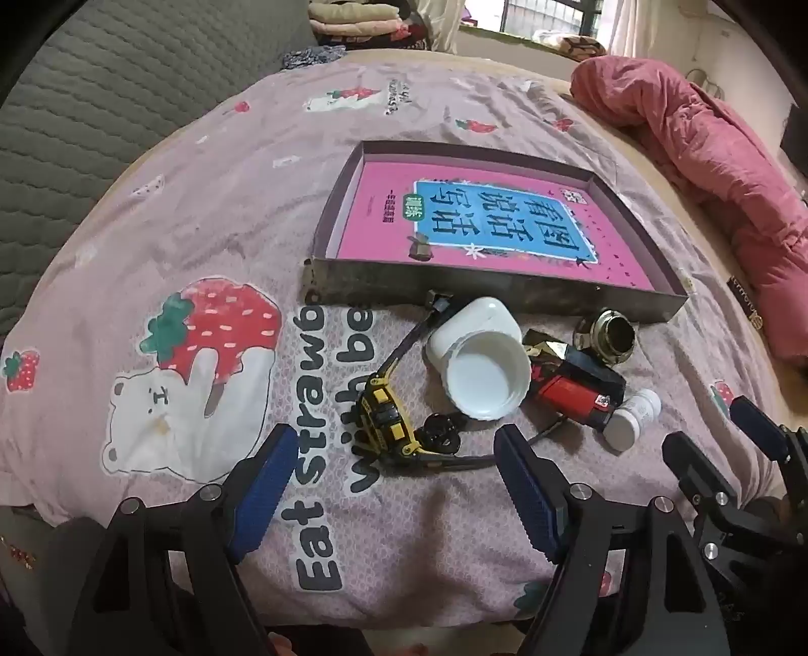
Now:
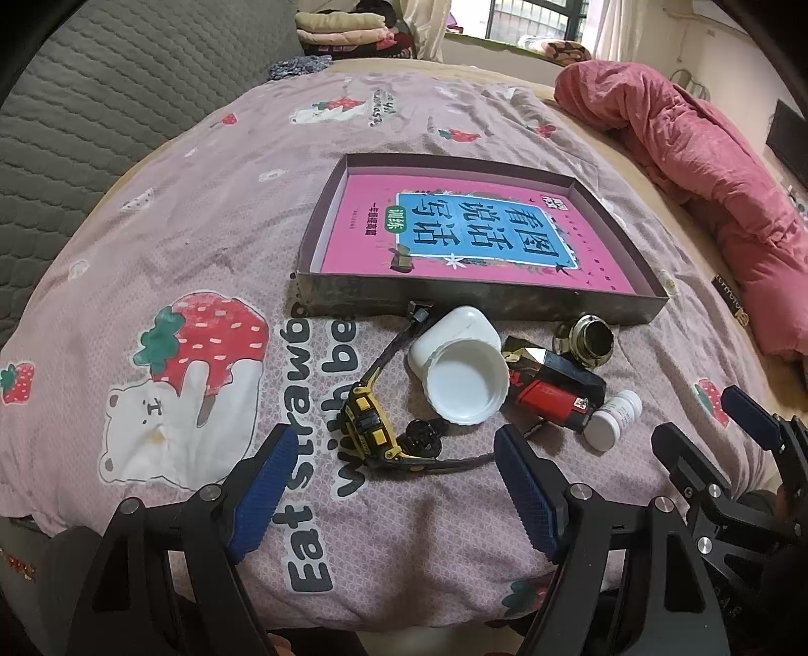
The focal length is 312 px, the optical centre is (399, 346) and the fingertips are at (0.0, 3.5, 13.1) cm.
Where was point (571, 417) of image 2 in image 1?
[592, 414]
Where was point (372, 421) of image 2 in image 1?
[390, 414]
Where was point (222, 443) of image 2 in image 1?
[230, 434]
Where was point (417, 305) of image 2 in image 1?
[437, 294]
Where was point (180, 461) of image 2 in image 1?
[186, 453]
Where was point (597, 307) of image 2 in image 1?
[617, 303]
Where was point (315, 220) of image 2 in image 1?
[330, 206]
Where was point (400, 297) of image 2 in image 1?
[418, 286]
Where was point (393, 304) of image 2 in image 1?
[411, 292]
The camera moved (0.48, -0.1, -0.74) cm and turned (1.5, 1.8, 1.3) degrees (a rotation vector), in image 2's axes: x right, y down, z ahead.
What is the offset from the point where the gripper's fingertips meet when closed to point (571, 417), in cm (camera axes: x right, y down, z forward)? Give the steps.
Match in image 1: (592, 414)
Lens distortion: too large to triangulate
Depth ≈ 15.7 cm
Right of the camera ≈ 10.0 cm
Down from the camera ≈ 4.1 cm
From the fingertips = (right, down, depth) - fingertips = (10.0, 4.1, 15.7) - (0.0, 3.5, 13.1) = (10.0, 0.6, 2.6) cm
Between the fingers? no
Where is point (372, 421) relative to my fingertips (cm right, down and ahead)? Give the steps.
Match in image 1: (390, 414)
Lens distortion: small
With the camera's turn undone = (390, 414) rotated by (-1.5, -1.8, -1.3) degrees = (382, 423)
Parallax in x = 382 - 372 = 10 px
Pixels from centre = 382 - 399 = -17 px
Depth = (focal length × move right - pixels from centre × move ahead) / parallax = (312 × 0.48 - (-17) × (-0.74)) / 10 = (149.76 - 12.58) / 10 = 137.18 / 10 = 13.7 cm
Right of the camera = (x - centre x) × depth / focal length = (372 - 399) × 13.7 / 312 = -1.2 cm
Down from the camera = (y - centre y) × depth / focal length = (421 - 346) × 13.7 / 312 = 3.3 cm
From the fingertips = (right, down, depth) - fingertips = (-1.2, 3.3, 13.7) - (0.0, 3.5, 13.1) = (-1.2, -0.2, 0.6) cm
Between the fingers? maybe
